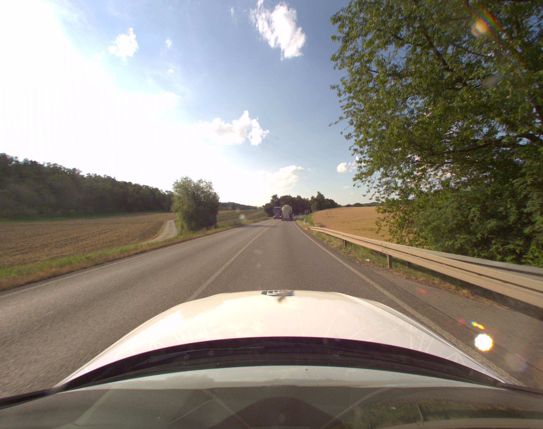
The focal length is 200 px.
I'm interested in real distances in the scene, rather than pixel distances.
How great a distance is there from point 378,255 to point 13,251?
39496 mm

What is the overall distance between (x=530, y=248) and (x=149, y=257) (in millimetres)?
11894

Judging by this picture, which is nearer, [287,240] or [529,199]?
[529,199]

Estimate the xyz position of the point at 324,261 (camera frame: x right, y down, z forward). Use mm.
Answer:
(1616, 1562, 6633)

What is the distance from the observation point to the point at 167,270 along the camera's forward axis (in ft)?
18.8

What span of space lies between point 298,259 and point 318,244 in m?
4.00

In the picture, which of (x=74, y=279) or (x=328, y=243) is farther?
(x=328, y=243)

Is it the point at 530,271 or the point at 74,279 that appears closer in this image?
the point at 530,271

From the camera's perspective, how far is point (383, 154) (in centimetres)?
782

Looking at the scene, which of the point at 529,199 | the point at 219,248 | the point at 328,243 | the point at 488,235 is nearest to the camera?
the point at 529,199

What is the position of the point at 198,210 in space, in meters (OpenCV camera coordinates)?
(-11.14, -0.41, 29.58)

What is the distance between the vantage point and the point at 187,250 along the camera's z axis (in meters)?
8.88

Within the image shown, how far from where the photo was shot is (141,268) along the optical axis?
19.6 feet

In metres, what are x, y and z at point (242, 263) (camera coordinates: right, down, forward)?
(-1.02, 1.55, 6.37)

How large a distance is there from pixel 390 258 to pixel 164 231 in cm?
4604

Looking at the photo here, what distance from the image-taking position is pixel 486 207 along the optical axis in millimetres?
5807

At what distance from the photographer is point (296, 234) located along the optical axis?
16071 mm

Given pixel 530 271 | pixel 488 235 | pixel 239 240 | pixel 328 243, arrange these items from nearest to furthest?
1. pixel 530 271
2. pixel 488 235
3. pixel 328 243
4. pixel 239 240

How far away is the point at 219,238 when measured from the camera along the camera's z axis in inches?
537

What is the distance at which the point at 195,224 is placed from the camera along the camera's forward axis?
29061mm

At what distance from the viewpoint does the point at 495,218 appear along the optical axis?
5.71 meters

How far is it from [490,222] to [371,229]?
118 feet

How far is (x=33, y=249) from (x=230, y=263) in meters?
34.8
